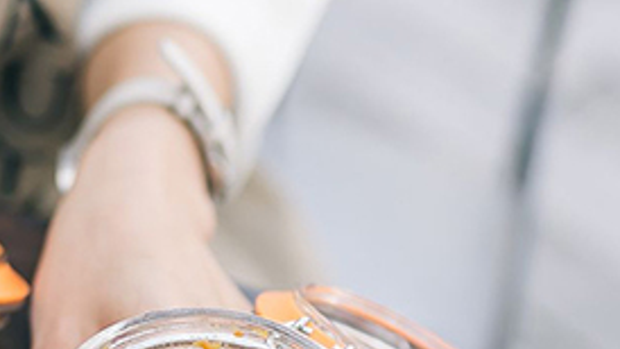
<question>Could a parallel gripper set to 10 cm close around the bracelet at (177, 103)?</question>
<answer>Yep.</answer>
